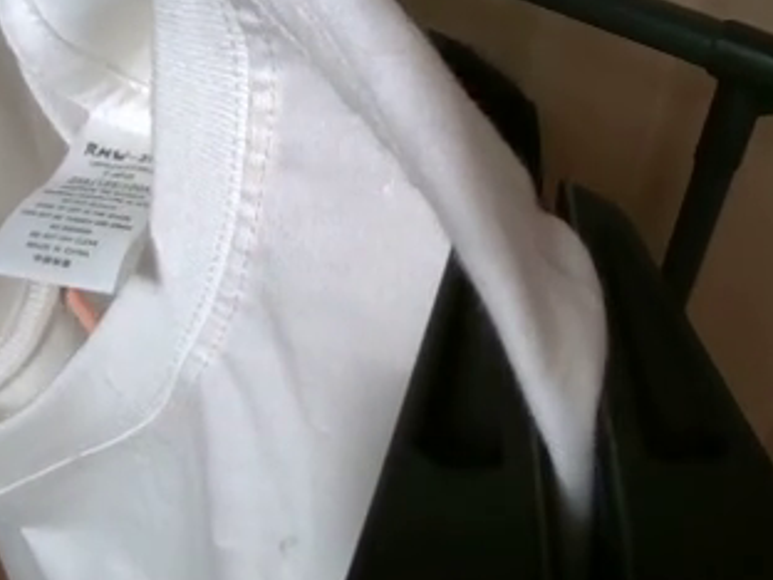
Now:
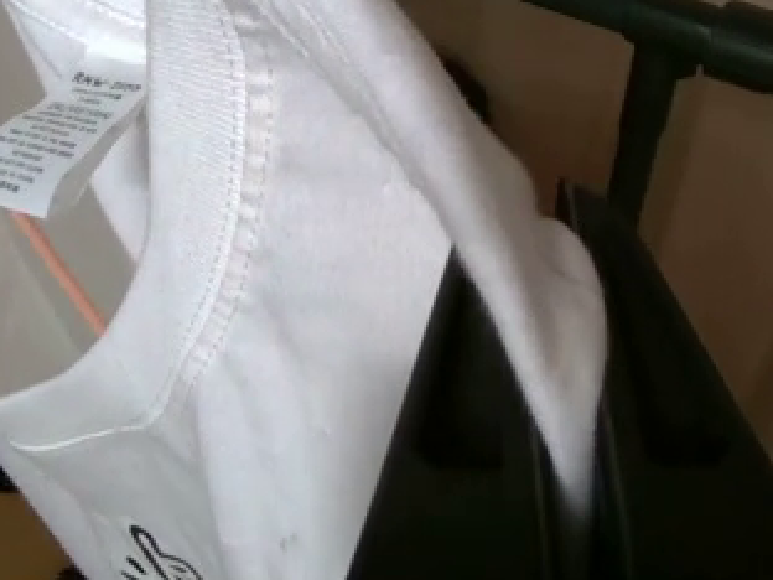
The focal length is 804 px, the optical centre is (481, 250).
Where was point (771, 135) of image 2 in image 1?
out of view
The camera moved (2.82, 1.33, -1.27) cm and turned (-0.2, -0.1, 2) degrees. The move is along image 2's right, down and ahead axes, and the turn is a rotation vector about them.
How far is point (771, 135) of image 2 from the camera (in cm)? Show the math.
Same point in image 1: out of view, so can't triangulate
Estimated depth ≈ 61.2 cm
